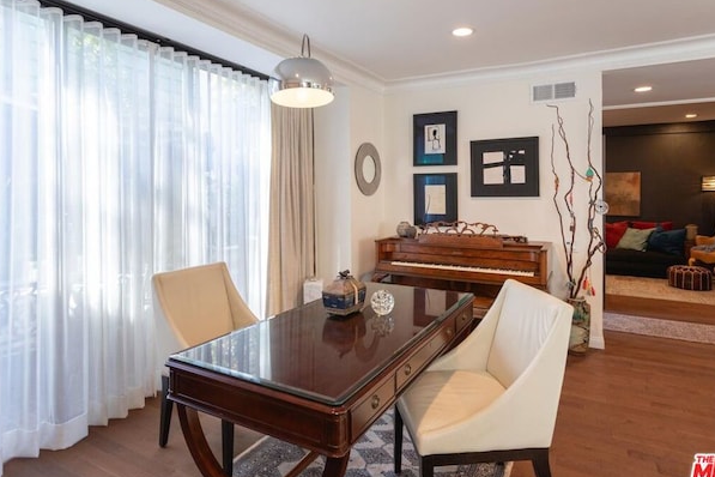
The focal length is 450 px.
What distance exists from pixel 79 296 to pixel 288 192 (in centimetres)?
185

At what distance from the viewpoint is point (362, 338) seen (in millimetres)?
1715

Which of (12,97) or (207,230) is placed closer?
(12,97)

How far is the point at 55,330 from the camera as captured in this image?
2.40 meters

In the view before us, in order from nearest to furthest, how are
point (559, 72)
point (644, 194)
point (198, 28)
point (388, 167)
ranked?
point (198, 28)
point (559, 72)
point (388, 167)
point (644, 194)

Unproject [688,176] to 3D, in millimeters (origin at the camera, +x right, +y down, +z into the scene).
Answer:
(5521, -1030, 7382)

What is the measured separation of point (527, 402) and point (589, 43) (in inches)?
120

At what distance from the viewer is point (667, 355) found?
12.1 feet

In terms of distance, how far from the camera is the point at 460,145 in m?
4.37

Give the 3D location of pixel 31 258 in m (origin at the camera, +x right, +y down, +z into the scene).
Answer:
(-1.65, 0.10, 2.30)

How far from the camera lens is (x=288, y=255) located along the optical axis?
3949mm

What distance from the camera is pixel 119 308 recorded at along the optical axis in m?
2.71

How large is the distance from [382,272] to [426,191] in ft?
3.36

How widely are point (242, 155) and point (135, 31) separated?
3.63 ft

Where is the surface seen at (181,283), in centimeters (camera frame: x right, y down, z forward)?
(-94, 24, 241)

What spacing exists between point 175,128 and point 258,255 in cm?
124

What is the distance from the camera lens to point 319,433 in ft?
3.96

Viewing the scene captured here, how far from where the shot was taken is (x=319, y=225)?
14.3 ft

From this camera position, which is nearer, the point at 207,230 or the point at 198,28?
the point at 198,28

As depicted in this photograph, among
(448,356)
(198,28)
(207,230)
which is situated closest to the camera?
(448,356)

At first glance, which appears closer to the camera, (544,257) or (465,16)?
(465,16)

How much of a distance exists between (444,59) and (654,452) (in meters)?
3.13

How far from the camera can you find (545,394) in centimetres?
157
